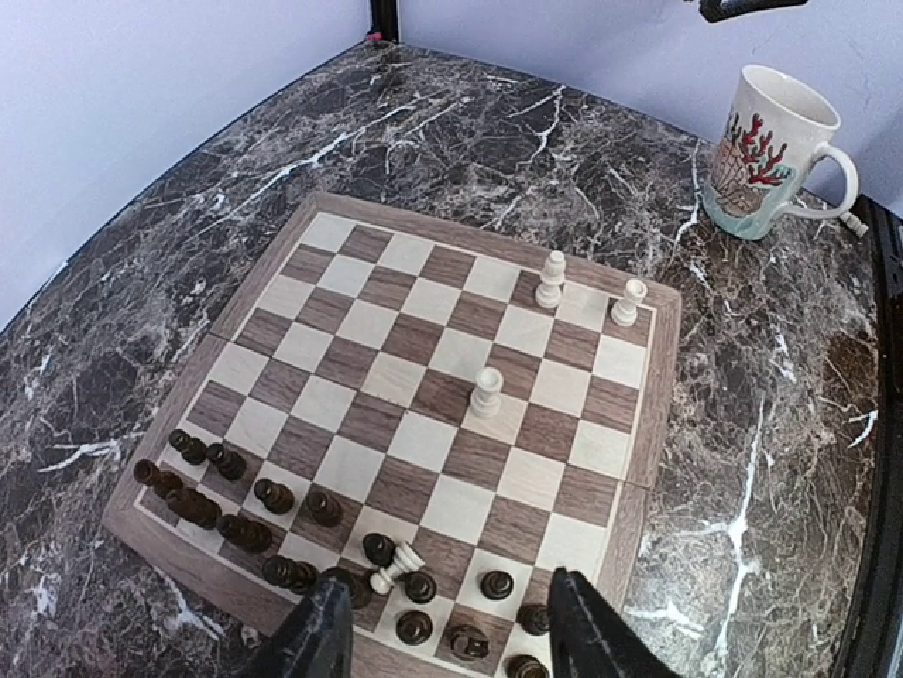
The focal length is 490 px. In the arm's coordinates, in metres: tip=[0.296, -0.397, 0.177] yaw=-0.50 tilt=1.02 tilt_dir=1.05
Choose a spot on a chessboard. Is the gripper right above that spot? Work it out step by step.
Chessboard: at (343, 356)
Going straight down, the gripper lands at: (444, 618)
Error right in the image ≈ -0.058 m
Error up in the image ≈ 0.146 m
Image right, in the arm's axes = (cos(yaw), sin(yaw)) = (cos(-0.50), sin(-0.50)) = (0.878, -0.479)
Image up, in the arm's axes = (-sin(yaw), cos(yaw)) = (0.479, 0.878)
Move = error right * image right + error up * image up = -0.058 * (0.878, -0.479) + 0.146 * (0.479, 0.878) = (0.019, 0.156) m
Goal = tip + move = (0.296, -0.397) + (0.019, 0.156) = (0.315, -0.241) m
Distance to move = sqrt(0.019^2 + 0.156^2) = 0.157 m
Lined up (within 0.02 m)? 0.157 >= 0.02, so no
